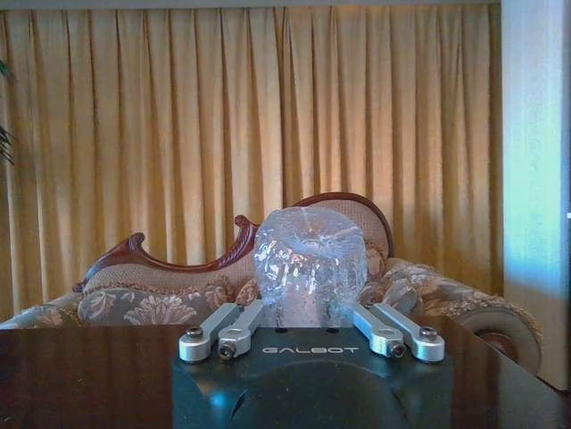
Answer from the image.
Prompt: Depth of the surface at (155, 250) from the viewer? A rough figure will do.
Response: 2.41 m or so.

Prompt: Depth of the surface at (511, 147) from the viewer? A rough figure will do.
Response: 1.97 m or so.

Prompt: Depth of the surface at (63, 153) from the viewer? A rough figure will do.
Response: 2.36 m or so.

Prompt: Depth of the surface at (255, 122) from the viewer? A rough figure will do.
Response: 2.39 m or so.

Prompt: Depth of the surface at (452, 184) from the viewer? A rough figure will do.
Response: 2.48 m or so.

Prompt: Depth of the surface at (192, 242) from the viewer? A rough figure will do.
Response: 2.42 m or so.

